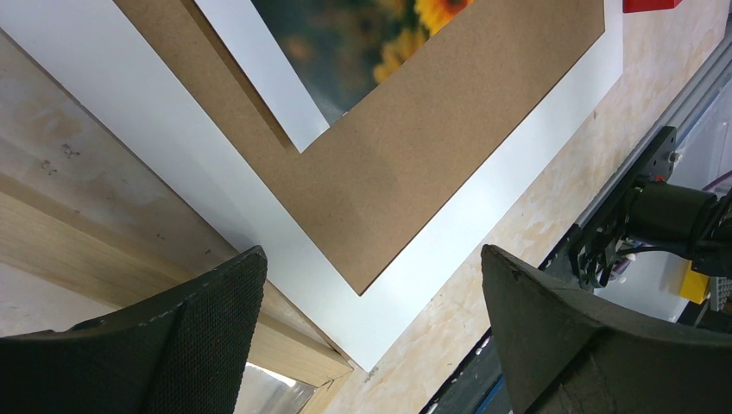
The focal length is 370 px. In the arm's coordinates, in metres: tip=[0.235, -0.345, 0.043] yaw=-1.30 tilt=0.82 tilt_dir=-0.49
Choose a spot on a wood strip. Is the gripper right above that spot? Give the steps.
Wood strip: at (62, 247)
Where the gripper would land: (333, 232)
Error right in the image ≈ -0.094 m
Error up in the image ≈ 0.020 m (measured parallel to the ground, though from here the point appears below the landing spot)
Image right, in the arm's axes = (cos(yaw), sin(yaw)) = (cos(-1.30), sin(-1.30)) = (0.267, -0.964)
Image up, in the arm's axes = (-sin(yaw), cos(yaw)) = (0.964, 0.267)
Move = error right × image right + error up × image up = -0.094 × (0.267, -0.964) + 0.020 × (0.964, 0.267) = (-0.006, 0.096) m
Goal = tip + move = (0.235, -0.345) + (-0.006, 0.096) = (0.229, -0.249) m
Distance to move = √((-0.006)² + 0.096²) = 0.096 m
Lined up (within 0.02 m)? 0.096 ≥ 0.02, so no
